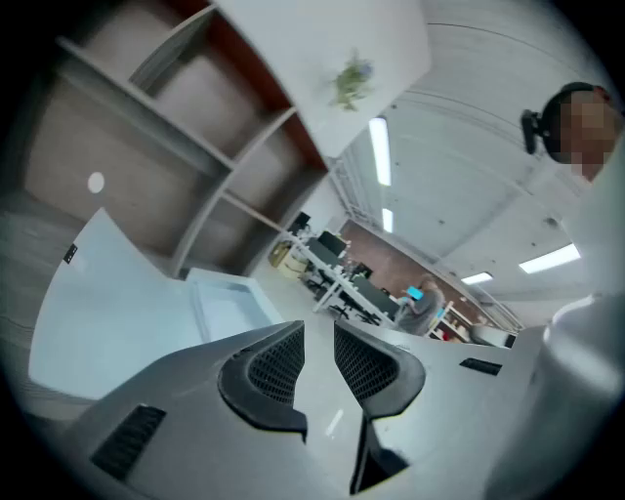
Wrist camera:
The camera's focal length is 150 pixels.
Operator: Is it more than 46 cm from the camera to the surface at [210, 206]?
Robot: no
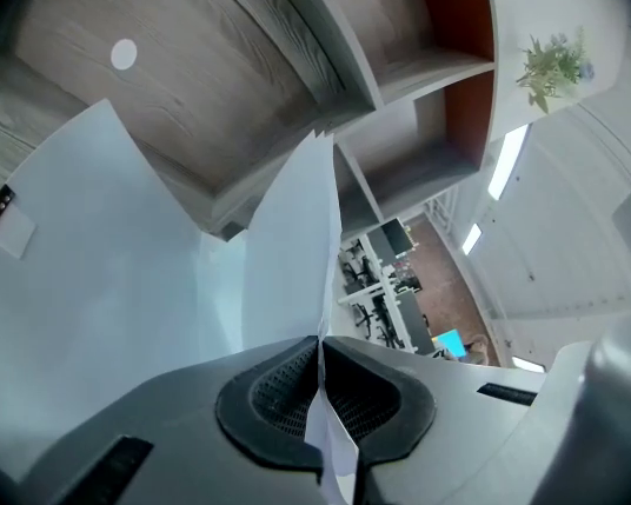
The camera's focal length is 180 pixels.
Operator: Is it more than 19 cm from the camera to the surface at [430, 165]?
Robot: yes
